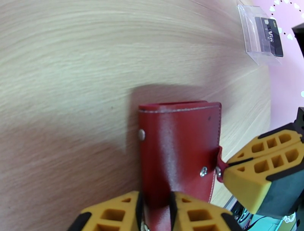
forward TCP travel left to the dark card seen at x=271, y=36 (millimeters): 203
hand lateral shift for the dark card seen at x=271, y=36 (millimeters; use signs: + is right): +235
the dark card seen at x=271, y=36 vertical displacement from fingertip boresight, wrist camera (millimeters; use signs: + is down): -133
